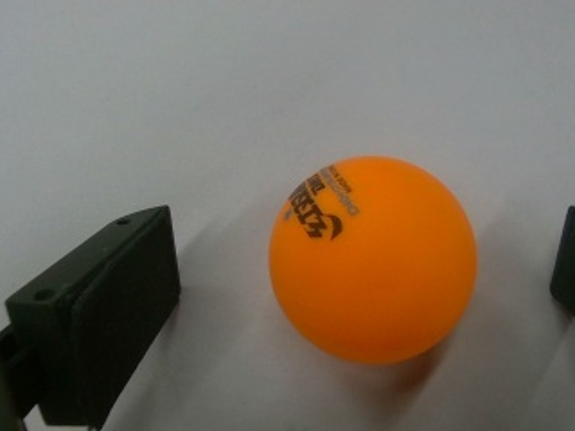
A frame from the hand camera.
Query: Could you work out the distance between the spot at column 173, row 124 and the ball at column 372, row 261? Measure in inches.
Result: 3.4 inches
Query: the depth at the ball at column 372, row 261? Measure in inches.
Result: 2.4 inches
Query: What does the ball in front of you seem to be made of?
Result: It seems to be made of smooth plastic.
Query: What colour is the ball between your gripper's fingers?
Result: Bright orange
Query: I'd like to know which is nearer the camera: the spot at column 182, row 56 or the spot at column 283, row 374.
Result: the spot at column 283, row 374
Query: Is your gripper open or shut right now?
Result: Open
